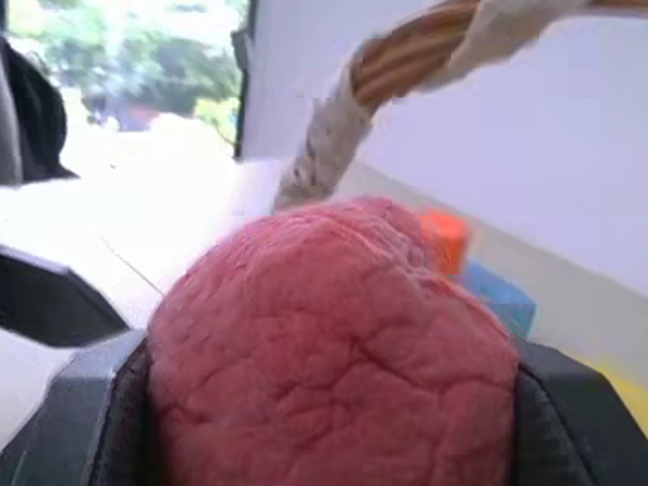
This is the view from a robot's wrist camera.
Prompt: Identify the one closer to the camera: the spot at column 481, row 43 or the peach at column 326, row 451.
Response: Pretty sure it's the peach at column 326, row 451.

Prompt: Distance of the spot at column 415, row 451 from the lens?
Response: Somewhere near 7.5 cm.

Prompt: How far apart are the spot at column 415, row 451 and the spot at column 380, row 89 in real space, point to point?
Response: It comes to 11.2 cm.

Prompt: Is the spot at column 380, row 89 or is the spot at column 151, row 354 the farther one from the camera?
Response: I think the spot at column 380, row 89.

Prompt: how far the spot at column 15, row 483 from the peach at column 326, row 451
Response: Around 3.0 cm, point to point.

